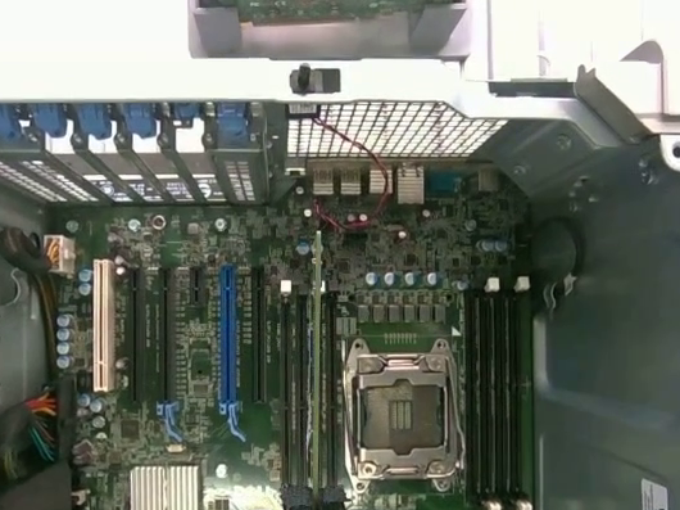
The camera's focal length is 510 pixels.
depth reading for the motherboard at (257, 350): 340 mm
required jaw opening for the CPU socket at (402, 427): 76 mm
